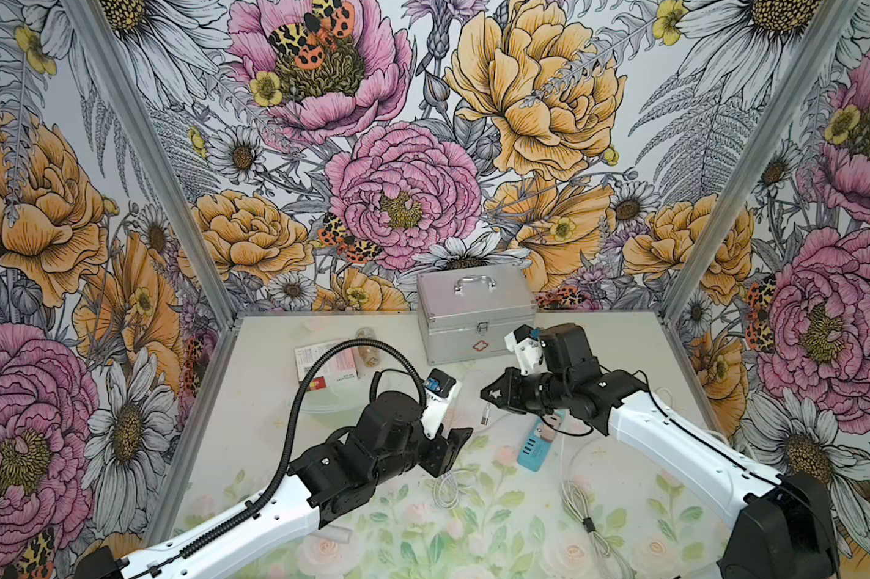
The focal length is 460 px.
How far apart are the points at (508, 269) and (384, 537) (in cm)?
67.9
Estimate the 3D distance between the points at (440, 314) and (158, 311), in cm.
59.0
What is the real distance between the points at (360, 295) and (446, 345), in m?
0.309
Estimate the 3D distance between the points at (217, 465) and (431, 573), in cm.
49.2
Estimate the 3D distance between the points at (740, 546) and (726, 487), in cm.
5.6
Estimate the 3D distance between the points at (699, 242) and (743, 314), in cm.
20.6
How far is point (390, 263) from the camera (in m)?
1.153
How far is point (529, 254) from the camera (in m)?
1.132
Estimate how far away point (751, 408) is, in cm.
97.5
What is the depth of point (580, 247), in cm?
111.9
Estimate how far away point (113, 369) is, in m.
0.826
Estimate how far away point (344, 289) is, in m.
1.219
